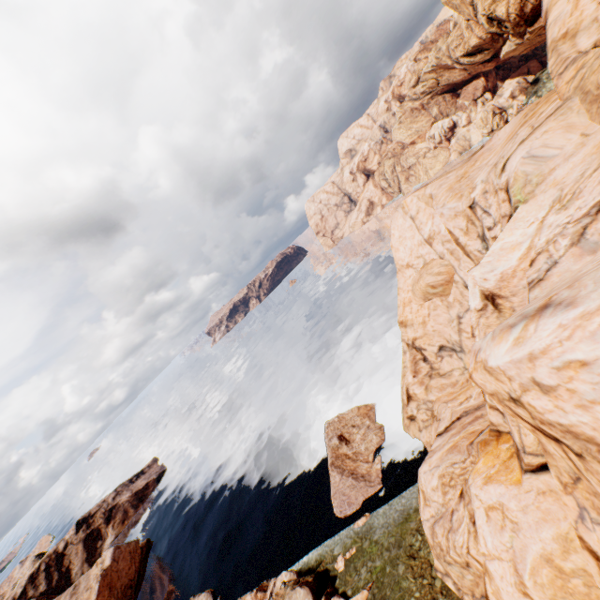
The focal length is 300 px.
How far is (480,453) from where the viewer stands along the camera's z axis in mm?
18094

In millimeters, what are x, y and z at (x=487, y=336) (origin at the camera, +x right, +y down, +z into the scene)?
(5854, 1124, 9344)

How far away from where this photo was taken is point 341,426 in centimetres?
4156

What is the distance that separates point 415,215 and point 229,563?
48617 millimetres

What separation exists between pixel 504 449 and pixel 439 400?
14.2 metres

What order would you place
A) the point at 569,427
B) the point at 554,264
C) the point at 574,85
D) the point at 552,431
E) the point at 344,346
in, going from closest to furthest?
the point at 569,427
the point at 552,431
the point at 554,264
the point at 574,85
the point at 344,346

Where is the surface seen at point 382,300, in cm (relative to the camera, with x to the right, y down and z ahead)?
(1800, 10, 6581)

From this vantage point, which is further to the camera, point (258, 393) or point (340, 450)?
point (258, 393)

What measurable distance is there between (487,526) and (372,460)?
71.3 feet

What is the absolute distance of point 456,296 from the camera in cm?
2755

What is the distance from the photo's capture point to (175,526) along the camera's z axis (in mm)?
57594

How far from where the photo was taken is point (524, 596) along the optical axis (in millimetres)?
12352

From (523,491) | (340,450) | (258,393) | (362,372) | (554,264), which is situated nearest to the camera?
(554,264)

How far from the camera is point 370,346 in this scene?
2146 inches

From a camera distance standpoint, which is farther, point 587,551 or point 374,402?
point 374,402

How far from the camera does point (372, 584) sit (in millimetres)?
22875

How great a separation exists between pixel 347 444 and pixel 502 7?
315 ft

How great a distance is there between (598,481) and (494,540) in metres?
10.1

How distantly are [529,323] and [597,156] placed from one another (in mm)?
10066

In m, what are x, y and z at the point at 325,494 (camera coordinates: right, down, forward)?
(3.11, 23.47, 36.19)

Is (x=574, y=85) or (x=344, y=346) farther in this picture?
(x=344, y=346)

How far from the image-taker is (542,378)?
674cm

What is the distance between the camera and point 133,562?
51.3 m
